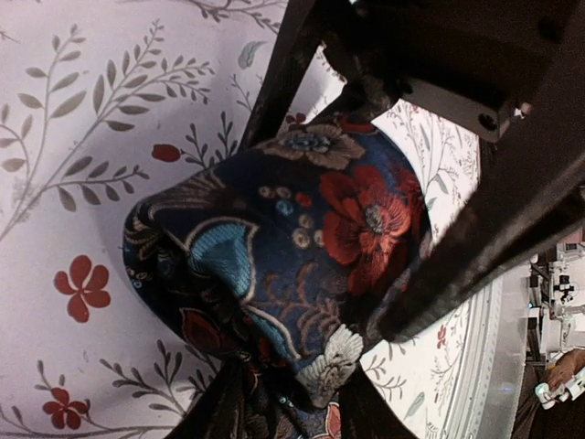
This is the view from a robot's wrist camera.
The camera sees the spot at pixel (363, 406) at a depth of 7 cm.
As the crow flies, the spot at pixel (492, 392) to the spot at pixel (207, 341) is 42 cm.
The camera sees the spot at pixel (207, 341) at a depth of 8 cm.
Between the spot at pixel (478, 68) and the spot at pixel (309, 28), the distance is 6 cm.
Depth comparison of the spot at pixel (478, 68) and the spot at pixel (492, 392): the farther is the spot at pixel (492, 392).
